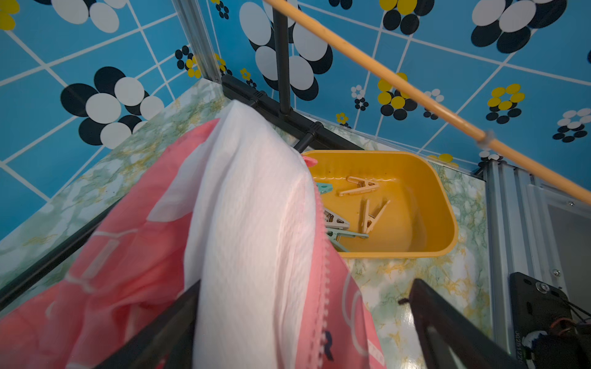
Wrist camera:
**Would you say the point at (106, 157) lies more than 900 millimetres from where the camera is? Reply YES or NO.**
NO

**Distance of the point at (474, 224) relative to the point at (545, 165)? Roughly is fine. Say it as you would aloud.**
one hundred eighty-eight millimetres

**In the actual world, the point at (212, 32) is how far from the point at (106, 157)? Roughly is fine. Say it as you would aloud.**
three hundred sixty-four millimetres

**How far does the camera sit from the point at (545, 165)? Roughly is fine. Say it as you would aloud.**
three hundred ninety-two millimetres

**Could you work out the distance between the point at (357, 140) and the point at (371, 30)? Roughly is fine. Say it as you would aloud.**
one hundred ninety-four millimetres

